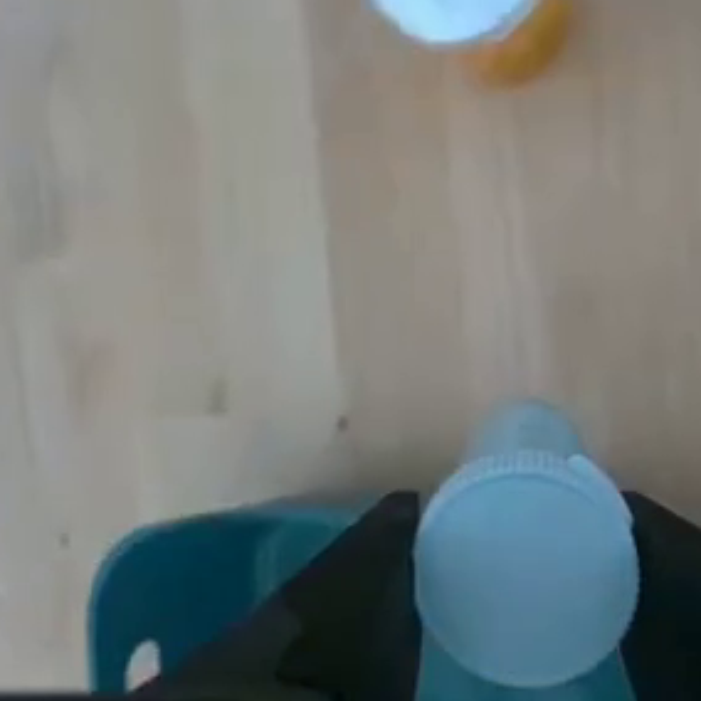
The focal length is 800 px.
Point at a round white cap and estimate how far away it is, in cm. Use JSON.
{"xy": [524, 554], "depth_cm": 9.0}
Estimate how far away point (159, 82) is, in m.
0.288
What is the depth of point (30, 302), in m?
0.318
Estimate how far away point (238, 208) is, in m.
0.287
